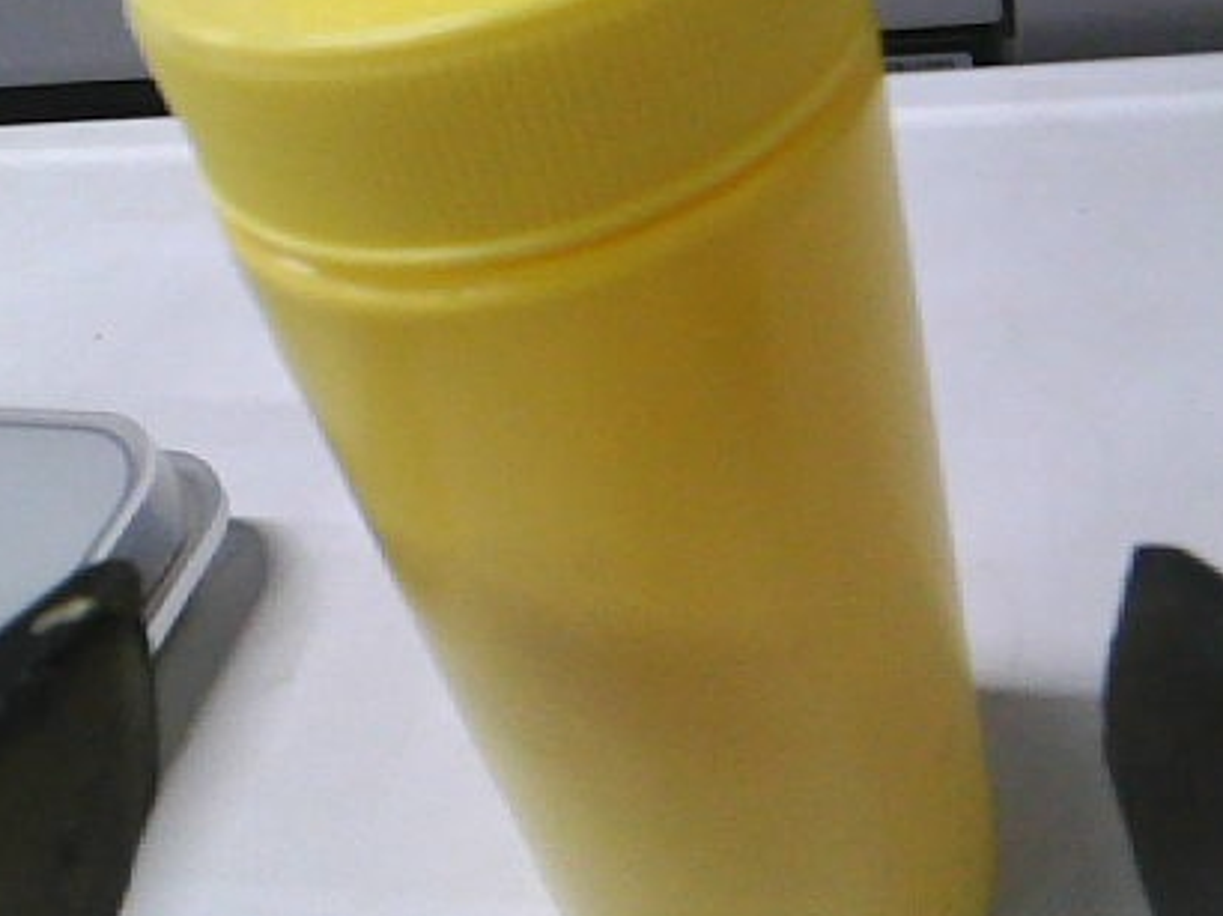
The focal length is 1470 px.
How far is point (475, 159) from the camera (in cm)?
10.6
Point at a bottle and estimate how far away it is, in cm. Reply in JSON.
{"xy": [499, 4], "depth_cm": 10.1}
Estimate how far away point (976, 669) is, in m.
0.24
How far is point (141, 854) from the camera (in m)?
0.24
